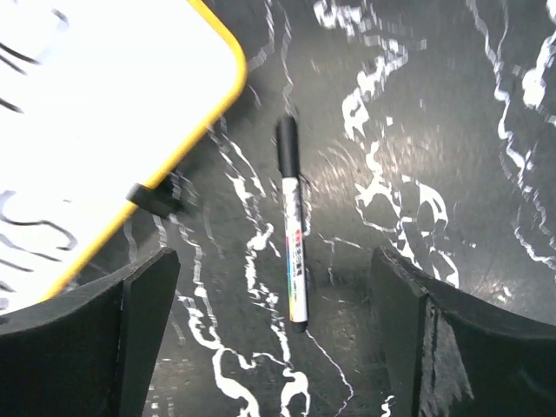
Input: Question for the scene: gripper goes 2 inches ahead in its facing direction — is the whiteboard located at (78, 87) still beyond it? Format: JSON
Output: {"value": true}
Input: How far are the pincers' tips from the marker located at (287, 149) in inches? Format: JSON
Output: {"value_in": 4.6}
